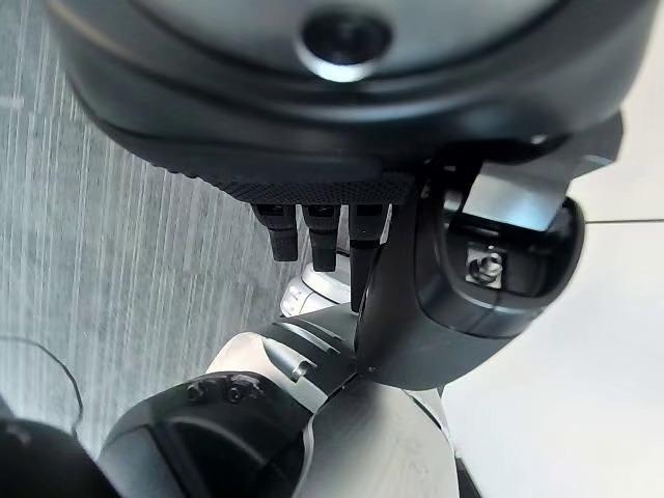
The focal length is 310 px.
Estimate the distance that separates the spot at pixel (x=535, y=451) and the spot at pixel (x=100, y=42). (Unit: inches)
19.8

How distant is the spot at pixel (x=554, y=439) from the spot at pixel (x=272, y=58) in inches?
18.2

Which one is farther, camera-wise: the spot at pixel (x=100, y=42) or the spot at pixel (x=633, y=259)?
spot at pixel (x=633, y=259)

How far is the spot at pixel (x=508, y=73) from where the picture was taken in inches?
1.6

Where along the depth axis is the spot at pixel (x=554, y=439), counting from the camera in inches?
14.2

